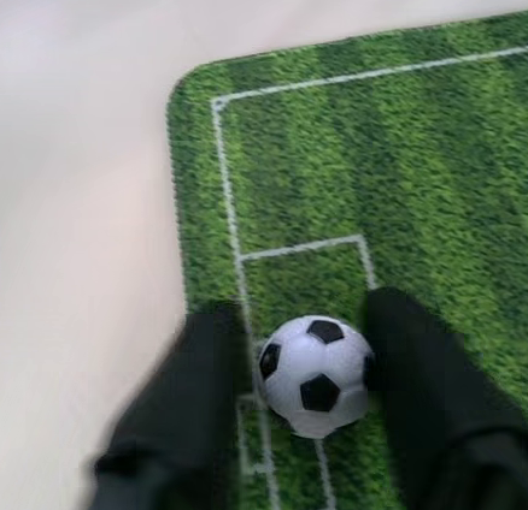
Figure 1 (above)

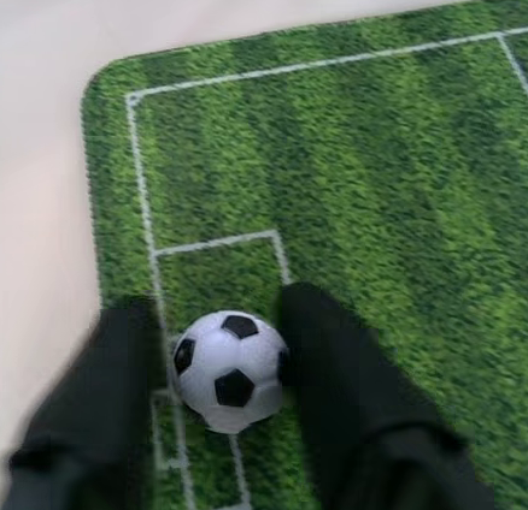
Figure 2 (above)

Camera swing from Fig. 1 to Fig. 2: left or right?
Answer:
Right
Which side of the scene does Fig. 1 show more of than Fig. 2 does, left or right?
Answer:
Left
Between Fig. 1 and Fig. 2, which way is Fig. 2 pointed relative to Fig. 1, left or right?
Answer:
Right
